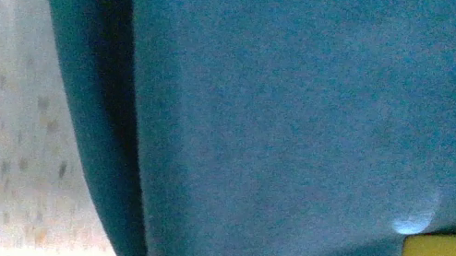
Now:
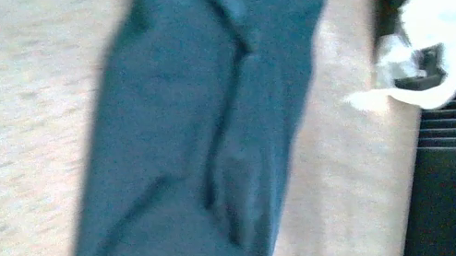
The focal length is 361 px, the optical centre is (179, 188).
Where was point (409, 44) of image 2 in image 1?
out of view
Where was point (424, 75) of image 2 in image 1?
out of view
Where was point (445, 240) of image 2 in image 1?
out of view
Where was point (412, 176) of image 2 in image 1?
out of view
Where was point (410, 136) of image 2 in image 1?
out of view
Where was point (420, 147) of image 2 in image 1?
out of view
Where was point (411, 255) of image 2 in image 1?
out of view
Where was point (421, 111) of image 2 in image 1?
out of view
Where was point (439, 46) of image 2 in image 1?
out of view
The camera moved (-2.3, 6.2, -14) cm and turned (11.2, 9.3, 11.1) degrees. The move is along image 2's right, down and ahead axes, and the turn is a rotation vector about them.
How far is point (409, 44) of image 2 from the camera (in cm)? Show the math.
Same point in image 1: out of view, so can't triangulate
Depth ≈ 47.1 cm
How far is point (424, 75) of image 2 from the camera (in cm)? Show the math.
Same point in image 1: out of view, so can't triangulate
Depth ≈ 48.4 cm
